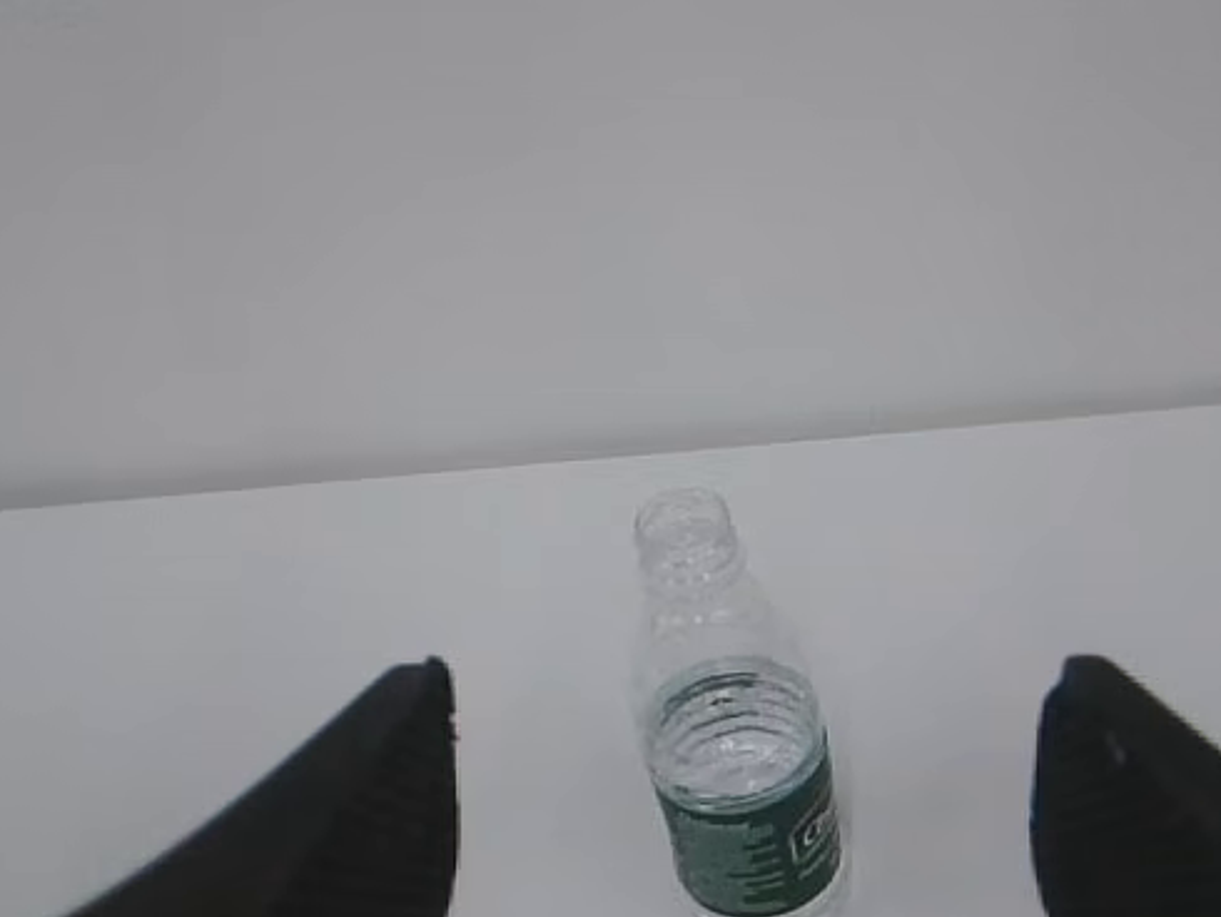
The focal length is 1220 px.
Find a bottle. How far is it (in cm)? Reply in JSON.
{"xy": [726, 703], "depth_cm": 36.2}
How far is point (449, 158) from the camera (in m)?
0.590
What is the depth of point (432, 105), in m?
0.574
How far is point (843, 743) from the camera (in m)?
0.495
